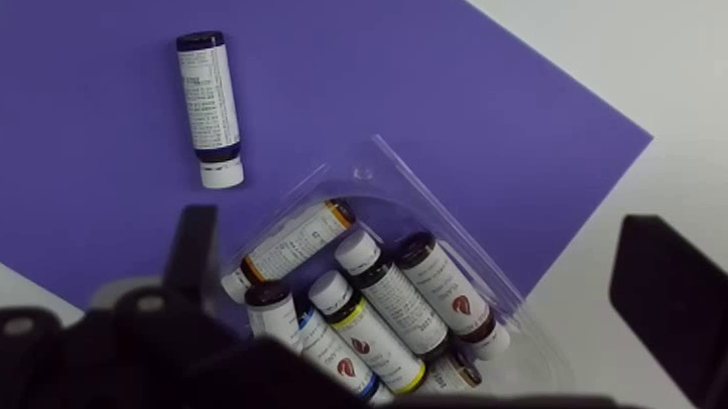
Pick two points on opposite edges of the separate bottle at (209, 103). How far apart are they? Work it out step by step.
Physical span ~ 7.9 cm
Opposite edges: (198, 33), (224, 188)
Span in the image = sqrt((224 - 198)**2 + (188 - 33)**2) = 157 px
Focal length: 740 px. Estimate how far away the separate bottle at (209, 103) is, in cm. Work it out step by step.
Distance = focal length * physical span / span in the image = 740 * 7.9 / 157 = 37.2 cm
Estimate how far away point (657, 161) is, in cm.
40.1
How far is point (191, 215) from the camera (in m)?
0.15
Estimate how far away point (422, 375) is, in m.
0.41
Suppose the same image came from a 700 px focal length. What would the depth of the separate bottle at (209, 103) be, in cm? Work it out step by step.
Distance = focal length * physical span / span in the image = 700 * 7.9 / 157 = 35.2 cm
